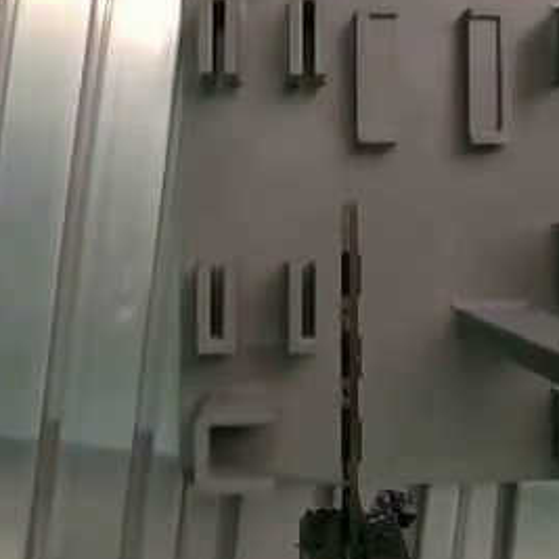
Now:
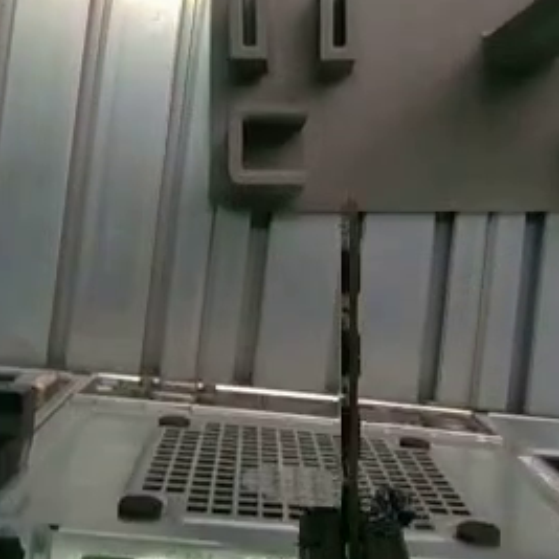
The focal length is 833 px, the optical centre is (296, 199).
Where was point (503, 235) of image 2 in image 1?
[476, 503]
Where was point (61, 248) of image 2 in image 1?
[30, 523]
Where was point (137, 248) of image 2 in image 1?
[106, 522]
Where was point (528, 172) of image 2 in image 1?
[501, 442]
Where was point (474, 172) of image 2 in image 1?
[446, 444]
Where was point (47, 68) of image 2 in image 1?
[14, 341]
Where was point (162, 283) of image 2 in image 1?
[131, 557]
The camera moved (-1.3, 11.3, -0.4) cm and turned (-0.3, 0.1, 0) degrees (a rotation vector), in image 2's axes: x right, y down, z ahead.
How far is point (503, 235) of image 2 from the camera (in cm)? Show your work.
In image 1: (476, 503)
Lens distortion: small
Corrected for the turn = (476, 503) rotated by (0.3, -0.1, 0) degrees = (474, 498)
Disparity in y = 498 - 235 = 263 px
Pixels from centre = 498 - 199 = 299 px
Depth = (focal length × move down - pixels from centre × move ahead) / disparity = (833 × 11.3 - 299 × (-0.4)) / 263 = (9412.9 - (-119.6)) / 263 = 9532.5 / 263 = 36.2 cm
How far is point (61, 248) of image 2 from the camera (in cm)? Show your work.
In image 1: (30, 523)
Lens distortion: small
Corrected for the turn = (30, 523) rotated by (0.3, -0.1, 0) degrees = (29, 518)
Disparity in y = 518 - 248 = 270 px
Pixels from centre = 518 - 199 = 319 px
Depth = (focal length × move down - pixels from centre × move ahead) / disparity = (833 × 11.3 - 319 × (-0.4)) / 270 = (9412.9 - (-127.6)) / 270 = 9540.5 / 270 = 35.3 cm
